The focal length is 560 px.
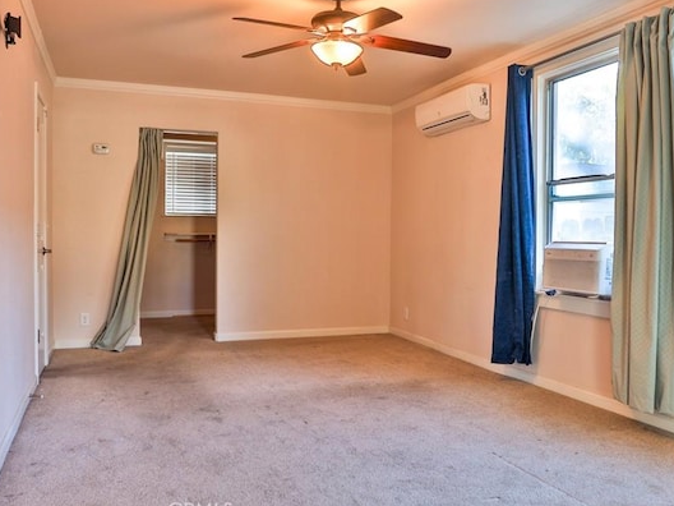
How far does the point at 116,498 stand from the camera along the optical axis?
2.30m

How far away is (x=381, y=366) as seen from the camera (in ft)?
15.1

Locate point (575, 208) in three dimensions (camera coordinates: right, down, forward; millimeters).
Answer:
(1650, -306, 3855)

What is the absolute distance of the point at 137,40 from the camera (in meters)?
3.99

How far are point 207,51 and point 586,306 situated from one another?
10.7 ft

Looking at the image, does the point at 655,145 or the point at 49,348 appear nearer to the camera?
the point at 655,145

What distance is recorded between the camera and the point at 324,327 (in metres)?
6.00

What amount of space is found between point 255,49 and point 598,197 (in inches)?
104

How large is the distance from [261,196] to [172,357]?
6.03 feet

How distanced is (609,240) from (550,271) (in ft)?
1.38

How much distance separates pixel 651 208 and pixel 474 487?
1.75 m

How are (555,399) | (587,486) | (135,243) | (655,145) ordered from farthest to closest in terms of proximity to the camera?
(135,243), (555,399), (655,145), (587,486)

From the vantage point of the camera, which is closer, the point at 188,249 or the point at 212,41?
the point at 212,41

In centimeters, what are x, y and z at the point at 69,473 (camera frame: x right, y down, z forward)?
(-120, 99, 252)

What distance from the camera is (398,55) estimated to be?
426 centimetres

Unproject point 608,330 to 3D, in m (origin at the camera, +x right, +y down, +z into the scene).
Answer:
(1.70, 0.48, 3.48)

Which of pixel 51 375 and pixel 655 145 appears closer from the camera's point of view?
pixel 655 145

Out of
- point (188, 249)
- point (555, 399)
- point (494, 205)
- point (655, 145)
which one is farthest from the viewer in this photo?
point (188, 249)

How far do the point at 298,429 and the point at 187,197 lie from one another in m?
5.01

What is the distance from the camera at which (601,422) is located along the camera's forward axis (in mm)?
3242

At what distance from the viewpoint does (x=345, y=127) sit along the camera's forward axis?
5985mm

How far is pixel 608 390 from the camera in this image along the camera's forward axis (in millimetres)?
3466

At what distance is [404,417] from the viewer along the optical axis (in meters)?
3.33
